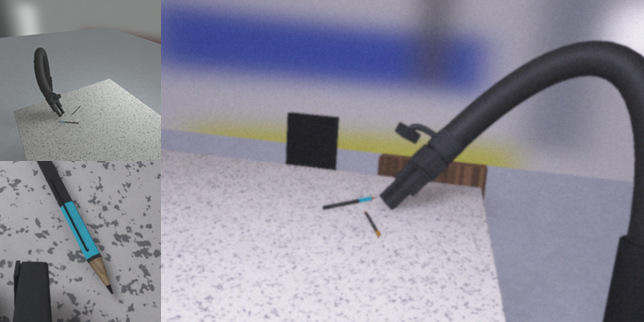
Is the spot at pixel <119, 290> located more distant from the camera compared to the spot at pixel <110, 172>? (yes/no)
No
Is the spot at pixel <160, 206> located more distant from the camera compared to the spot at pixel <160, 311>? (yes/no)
Yes
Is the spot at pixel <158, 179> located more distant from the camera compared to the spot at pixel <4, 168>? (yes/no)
Yes
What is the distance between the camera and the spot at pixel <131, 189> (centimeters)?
Depth: 19.0 cm.
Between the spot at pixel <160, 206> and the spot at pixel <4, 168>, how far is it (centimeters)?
They're about 10.4 cm apart.
